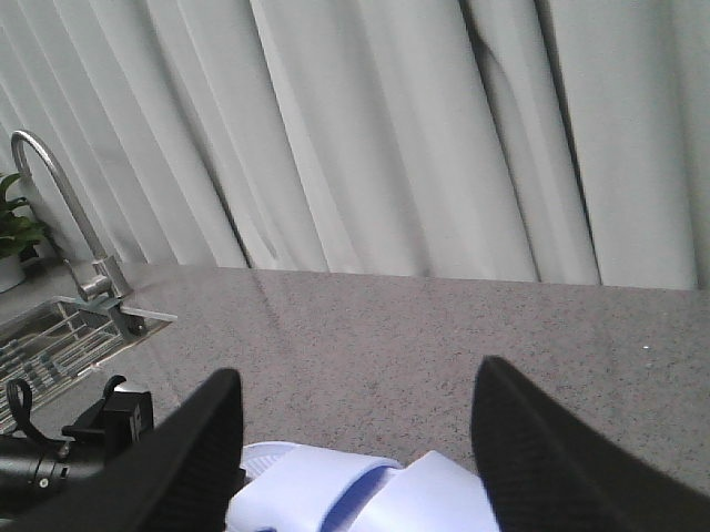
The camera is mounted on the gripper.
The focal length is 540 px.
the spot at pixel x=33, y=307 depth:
1.305 meters
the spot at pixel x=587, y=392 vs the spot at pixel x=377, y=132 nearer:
the spot at pixel x=587, y=392
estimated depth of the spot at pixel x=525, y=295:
0.654 meters
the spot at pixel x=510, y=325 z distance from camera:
0.607 meters
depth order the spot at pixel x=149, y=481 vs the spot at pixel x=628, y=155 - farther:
the spot at pixel x=628, y=155
